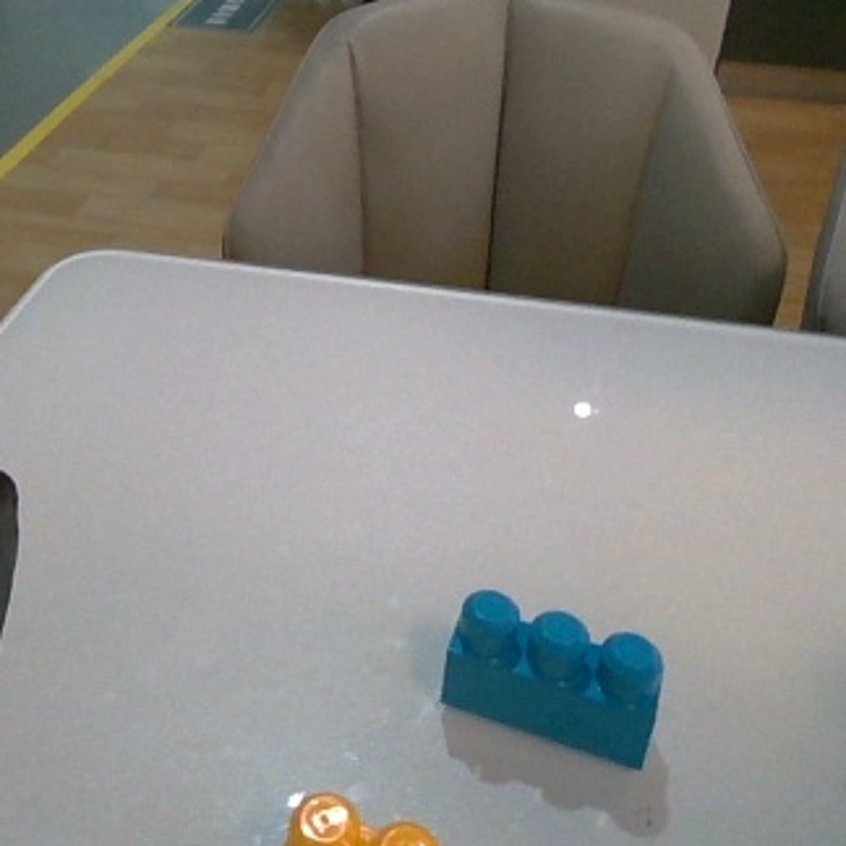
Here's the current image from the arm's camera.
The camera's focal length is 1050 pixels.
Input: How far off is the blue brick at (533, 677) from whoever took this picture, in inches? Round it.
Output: approximately 18 inches
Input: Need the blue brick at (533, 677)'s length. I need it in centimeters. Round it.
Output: approximately 9 centimeters
